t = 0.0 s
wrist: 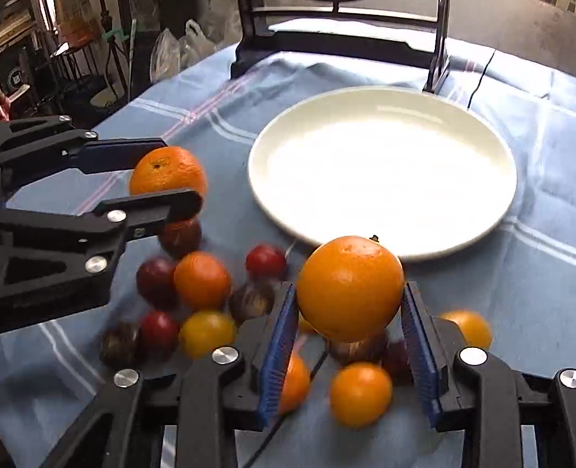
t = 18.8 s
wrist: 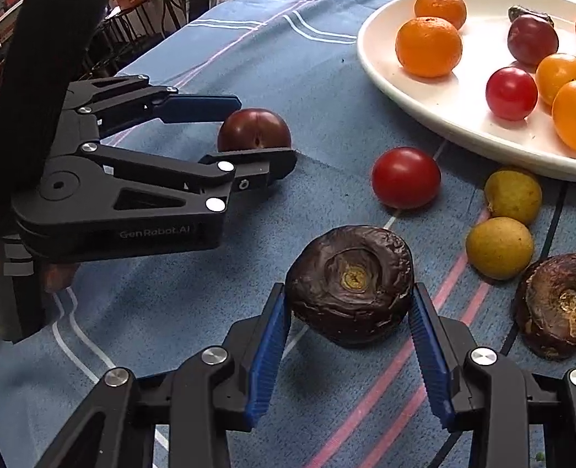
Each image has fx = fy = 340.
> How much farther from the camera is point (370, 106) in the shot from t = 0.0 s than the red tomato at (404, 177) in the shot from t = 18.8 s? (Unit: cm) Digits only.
24.4
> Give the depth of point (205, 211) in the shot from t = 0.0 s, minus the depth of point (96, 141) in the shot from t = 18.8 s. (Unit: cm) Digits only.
20.7
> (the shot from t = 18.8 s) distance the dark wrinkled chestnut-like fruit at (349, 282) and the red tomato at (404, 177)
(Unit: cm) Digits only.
5.4
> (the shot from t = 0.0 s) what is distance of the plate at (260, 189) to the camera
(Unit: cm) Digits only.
29.0
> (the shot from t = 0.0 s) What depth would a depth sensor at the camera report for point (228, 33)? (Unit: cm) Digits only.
117.1
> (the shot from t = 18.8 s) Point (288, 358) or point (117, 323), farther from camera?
point (117, 323)
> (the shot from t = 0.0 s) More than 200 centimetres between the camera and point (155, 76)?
no
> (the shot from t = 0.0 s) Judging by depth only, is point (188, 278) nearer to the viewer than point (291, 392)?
no
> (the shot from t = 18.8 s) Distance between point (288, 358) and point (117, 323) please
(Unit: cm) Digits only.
9.7
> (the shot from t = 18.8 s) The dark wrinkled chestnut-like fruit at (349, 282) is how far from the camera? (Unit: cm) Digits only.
11.4
